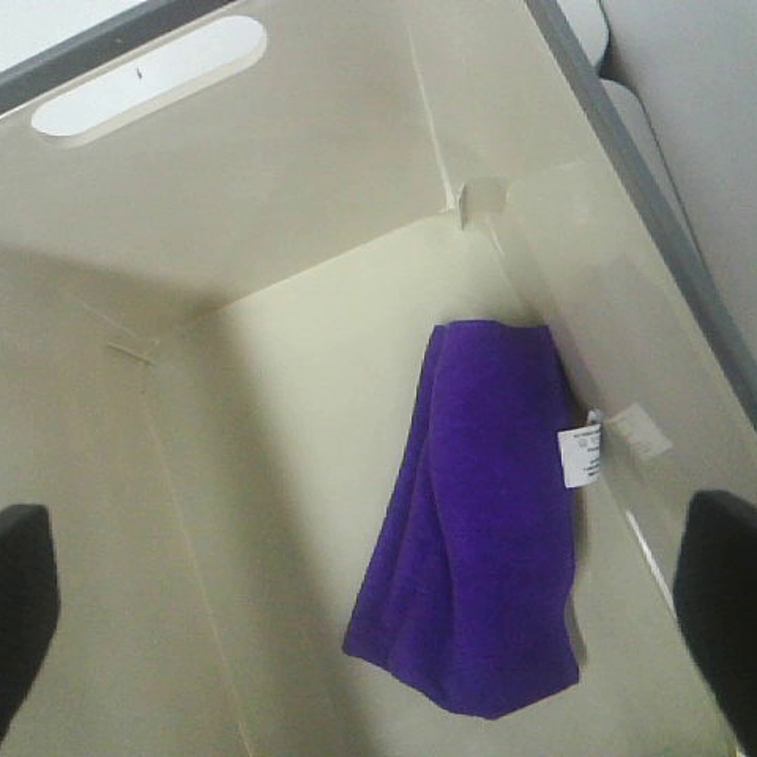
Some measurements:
Input: need width of the folded purple towel
Output: 9.1 cm
Input: Give the depth of the beige basket relative to the camera.
Output: 35.7 cm
Input: Next: overall length of the folded purple towel.
Output: 17.2 cm
